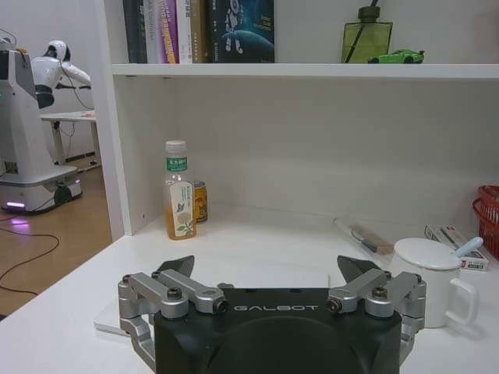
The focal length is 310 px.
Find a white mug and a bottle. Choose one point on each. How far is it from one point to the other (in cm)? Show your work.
White mug: at (425, 257), depth ~ 40.9 cm
Bottle: at (179, 190), depth ~ 60.7 cm
Offset in the image plane ~ 38.6 cm
Depth offset = 60.7 - 40.9 = 19.8 cm
Distance = sqrt(offset in the image plane**2 + depth offset**2) = sqrt(38.6**2 + 19.8**2) = 43.4 cm
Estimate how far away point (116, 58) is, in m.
0.556
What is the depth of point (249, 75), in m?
0.491
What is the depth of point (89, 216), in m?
2.552
